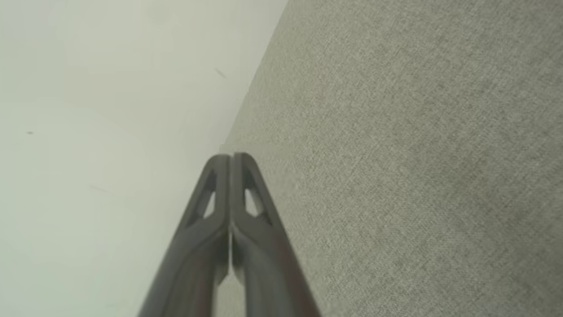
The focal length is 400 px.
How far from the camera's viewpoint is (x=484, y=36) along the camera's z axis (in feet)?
0.636

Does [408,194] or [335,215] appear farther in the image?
[335,215]

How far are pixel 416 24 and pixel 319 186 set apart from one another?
0.118 m

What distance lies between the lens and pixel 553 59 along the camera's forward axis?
0.162 m

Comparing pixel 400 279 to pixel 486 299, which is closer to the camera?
pixel 486 299

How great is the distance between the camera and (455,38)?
20.9 centimetres

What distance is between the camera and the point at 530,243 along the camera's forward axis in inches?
6.01

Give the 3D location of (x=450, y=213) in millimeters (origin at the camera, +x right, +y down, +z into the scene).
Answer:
(74, 24, 185)

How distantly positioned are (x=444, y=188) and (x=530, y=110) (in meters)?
0.048

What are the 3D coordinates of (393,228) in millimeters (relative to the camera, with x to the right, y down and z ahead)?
(57, 36, 210)

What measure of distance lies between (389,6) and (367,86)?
0.186 ft

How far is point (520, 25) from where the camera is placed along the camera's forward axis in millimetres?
179

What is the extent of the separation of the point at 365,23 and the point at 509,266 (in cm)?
19.3

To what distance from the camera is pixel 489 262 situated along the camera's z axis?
0.164 m

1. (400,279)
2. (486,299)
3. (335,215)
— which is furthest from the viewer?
(335,215)

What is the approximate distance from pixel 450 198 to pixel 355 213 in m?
0.065

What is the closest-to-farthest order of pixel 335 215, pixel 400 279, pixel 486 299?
pixel 486 299, pixel 400 279, pixel 335 215

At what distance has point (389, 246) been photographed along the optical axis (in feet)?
0.690

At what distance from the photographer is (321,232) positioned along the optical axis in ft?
0.864

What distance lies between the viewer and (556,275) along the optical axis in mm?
143

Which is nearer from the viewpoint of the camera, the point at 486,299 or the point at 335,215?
the point at 486,299

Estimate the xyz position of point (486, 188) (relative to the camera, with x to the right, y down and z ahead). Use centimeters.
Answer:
(8.4, 1.2, 17.3)

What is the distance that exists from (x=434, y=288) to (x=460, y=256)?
0.019 meters
